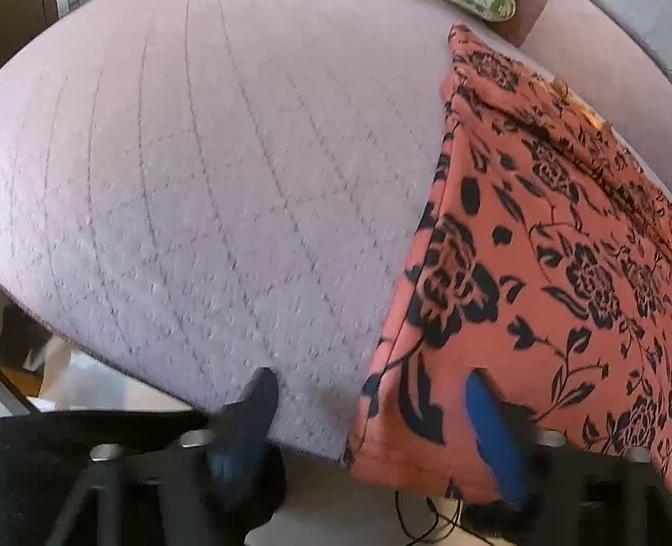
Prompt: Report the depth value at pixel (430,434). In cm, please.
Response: 13.3 cm

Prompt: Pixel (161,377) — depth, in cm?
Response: 12.4 cm

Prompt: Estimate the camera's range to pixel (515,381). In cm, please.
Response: 15.3 cm

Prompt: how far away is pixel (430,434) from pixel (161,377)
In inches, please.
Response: 4.8 in

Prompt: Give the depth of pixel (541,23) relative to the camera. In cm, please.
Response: 47.0 cm

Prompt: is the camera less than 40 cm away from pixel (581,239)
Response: yes

